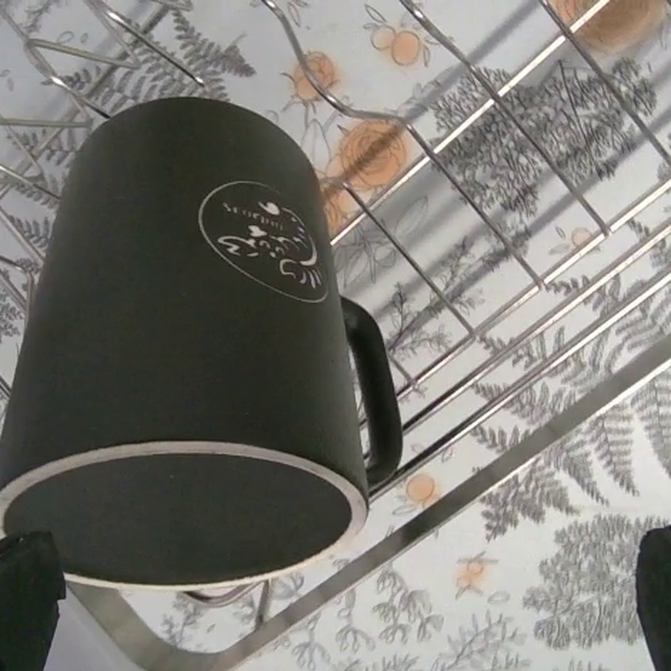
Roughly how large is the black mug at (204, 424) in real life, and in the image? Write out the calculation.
Actual span ~ 13.2 cm
Edges: (170, 589), (269, 123)
Apparent span = sqrt((269 - 170)**2 + (589 - 123)**2) = 476 px
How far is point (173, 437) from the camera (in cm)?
10.8
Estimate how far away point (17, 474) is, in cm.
11.4
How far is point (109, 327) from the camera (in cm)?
12.4
